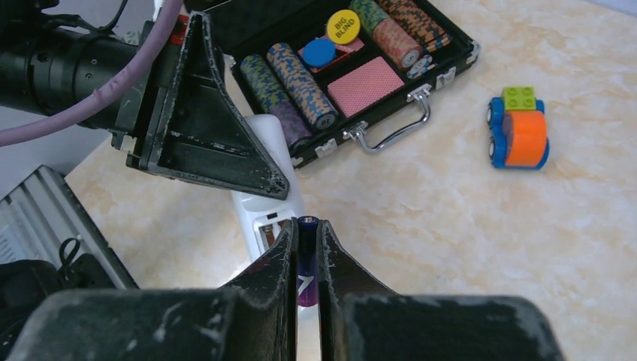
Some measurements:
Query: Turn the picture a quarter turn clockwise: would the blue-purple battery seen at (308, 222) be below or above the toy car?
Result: above
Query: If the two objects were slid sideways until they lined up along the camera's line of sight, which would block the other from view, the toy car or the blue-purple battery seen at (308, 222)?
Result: the blue-purple battery
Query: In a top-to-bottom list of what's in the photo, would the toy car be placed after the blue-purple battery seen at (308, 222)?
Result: no
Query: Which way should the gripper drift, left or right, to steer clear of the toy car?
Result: left
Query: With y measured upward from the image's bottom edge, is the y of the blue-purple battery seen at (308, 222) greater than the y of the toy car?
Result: no
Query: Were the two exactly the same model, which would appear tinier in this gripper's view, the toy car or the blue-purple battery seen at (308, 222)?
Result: the toy car
